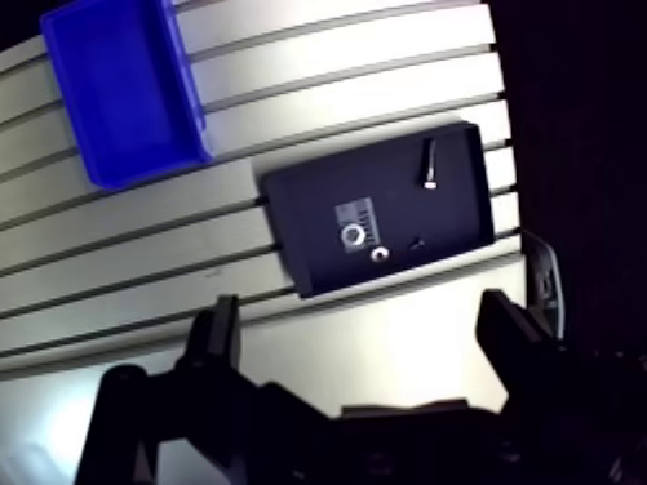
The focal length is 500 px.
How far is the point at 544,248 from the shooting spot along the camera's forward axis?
1.751ft

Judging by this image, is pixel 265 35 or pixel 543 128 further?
pixel 543 128

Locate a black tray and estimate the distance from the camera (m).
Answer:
(310, 219), 0.483 m

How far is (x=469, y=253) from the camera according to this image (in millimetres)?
523

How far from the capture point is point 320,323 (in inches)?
20.54

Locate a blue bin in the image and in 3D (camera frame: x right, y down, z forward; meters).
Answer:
(122, 83), at (-0.185, -0.150, 0.418)

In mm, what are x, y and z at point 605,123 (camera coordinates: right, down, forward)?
(1004, -418, 1514)

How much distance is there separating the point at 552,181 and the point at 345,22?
1357 millimetres

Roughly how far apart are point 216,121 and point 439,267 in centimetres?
27.6

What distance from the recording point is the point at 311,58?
436mm

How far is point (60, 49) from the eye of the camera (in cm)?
34.0

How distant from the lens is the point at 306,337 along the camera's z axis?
0.526m

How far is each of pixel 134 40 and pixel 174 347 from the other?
31.8 cm

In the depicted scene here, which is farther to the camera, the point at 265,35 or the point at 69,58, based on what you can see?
the point at 265,35

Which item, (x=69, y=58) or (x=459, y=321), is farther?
(x=459, y=321)

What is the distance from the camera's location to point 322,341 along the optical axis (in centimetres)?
53.0

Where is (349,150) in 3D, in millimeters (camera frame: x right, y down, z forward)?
(25, -88, 472)

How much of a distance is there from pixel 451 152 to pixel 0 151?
0.458 metres

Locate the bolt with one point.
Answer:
(431,172)

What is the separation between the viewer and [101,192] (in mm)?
457

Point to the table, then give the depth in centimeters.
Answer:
(13, 258), 46.1 centimeters

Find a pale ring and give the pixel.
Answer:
(351, 237)
